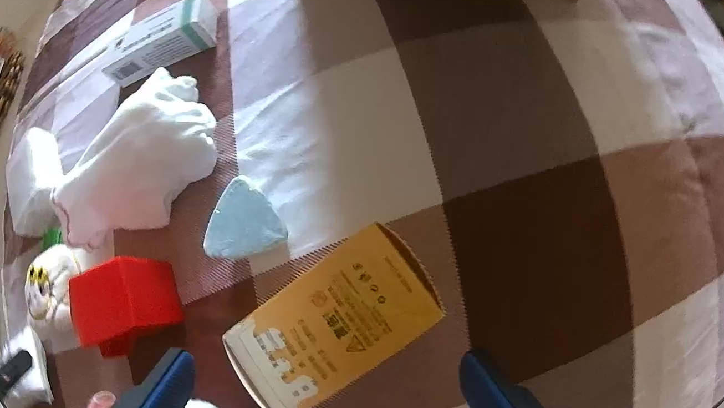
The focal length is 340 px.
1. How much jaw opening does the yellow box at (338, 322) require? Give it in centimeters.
The yellow box at (338, 322): about 4.5 cm.
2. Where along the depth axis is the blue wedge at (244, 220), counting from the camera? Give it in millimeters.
Around 162 mm.
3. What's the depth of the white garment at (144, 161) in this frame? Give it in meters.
About 0.169 m.
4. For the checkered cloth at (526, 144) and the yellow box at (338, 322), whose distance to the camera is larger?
The checkered cloth, by depth.
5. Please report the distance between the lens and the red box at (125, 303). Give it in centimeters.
Close to 14.7 cm.
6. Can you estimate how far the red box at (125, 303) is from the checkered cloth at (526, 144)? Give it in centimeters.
About 22.6 cm apart.
